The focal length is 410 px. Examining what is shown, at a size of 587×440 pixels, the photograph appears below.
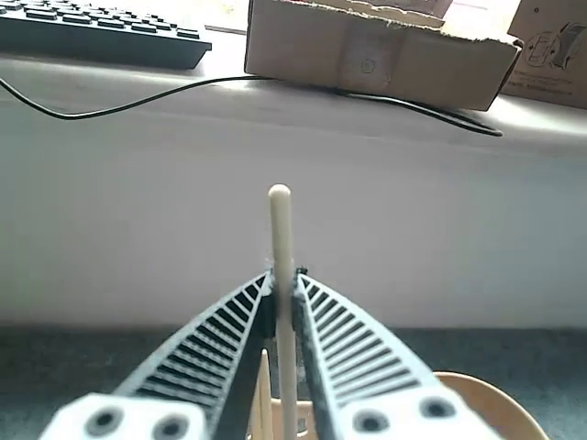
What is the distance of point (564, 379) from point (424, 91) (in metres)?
0.384

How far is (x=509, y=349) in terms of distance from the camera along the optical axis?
49.2cm

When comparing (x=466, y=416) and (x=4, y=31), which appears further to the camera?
(x=4, y=31)

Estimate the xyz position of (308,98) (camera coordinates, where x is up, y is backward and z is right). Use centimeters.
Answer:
(8.6, -29.2, 1.1)

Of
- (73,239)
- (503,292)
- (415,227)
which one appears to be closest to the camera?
(73,239)

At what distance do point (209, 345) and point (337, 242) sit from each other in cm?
30.6

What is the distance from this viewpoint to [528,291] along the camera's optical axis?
0.479 metres

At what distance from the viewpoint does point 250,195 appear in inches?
13.83

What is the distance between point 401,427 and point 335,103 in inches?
10.01

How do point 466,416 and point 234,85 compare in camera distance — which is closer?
point 466,416

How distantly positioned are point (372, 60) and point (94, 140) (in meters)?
0.208

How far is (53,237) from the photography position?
354 millimetres

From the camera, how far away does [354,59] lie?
28.1 cm

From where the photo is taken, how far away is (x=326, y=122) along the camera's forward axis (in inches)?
11.85

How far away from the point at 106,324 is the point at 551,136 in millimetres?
437

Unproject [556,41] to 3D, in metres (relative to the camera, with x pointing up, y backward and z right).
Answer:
(0.157, -0.363, 0.231)

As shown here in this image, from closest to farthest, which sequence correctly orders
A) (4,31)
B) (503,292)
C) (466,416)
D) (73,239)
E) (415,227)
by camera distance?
(466,416), (4,31), (73,239), (415,227), (503,292)

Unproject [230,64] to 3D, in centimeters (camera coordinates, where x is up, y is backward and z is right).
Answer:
(11.2, -29.8, -4.5)

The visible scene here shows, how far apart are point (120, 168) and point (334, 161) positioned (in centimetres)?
16.9

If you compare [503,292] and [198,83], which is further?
[503,292]

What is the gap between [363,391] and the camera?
8.2 centimetres

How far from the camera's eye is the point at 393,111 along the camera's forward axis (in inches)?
11.94

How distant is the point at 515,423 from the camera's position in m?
0.197
